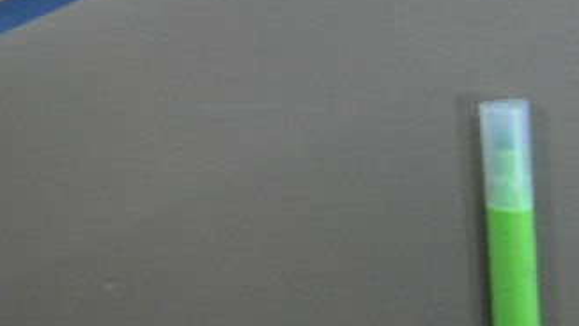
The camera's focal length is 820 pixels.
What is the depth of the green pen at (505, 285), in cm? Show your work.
True span ≈ 1.7 cm
Opposite edges: (487, 287), (538, 284)
Apparent span = √((538 − 487)² + (287 − 284)²) = 51 px
Depth = focal length × true span / apparent span = 820 × 1.7 / 51 = 27.3 cm
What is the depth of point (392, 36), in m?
0.280
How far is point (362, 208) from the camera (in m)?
0.287
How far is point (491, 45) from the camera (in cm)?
28.4
